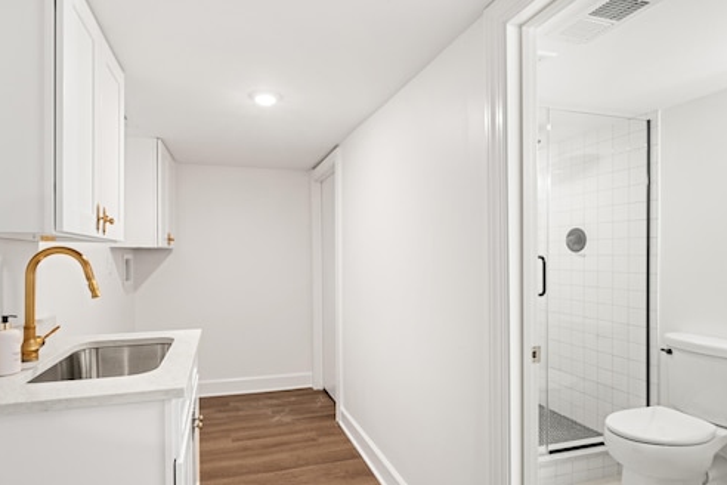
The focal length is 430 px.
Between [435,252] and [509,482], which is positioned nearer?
[509,482]

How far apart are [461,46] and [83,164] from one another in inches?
57.9

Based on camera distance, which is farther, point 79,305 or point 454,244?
point 79,305

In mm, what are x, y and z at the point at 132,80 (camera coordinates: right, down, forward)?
(-1173, -816, 2117)

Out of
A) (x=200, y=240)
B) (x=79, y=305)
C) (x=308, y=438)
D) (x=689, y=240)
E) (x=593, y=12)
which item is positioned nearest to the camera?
(x=593, y=12)

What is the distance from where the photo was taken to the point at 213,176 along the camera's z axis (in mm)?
4113

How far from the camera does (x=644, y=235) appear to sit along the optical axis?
2.87 m

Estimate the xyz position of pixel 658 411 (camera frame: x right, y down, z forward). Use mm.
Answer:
(1630, 944, 2435)

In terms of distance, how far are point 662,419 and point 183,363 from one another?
2.45 m

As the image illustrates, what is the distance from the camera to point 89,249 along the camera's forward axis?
2450 mm

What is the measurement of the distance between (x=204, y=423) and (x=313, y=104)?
2.66m

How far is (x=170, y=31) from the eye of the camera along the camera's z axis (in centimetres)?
168

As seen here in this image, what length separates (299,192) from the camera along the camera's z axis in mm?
4402

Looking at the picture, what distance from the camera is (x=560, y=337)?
2926 millimetres

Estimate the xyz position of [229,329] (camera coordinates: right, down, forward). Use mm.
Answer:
(-1342, 865, 4148)

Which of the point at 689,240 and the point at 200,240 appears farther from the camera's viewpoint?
the point at 200,240

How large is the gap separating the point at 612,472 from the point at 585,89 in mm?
2318

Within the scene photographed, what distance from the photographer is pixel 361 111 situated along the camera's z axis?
2.67 metres

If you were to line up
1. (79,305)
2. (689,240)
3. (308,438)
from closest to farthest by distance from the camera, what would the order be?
(79,305) → (689,240) → (308,438)

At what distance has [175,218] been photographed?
3.88 m

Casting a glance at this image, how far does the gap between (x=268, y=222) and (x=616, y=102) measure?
9.96ft

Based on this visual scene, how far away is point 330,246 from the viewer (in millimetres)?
4036

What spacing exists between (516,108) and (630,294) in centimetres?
199
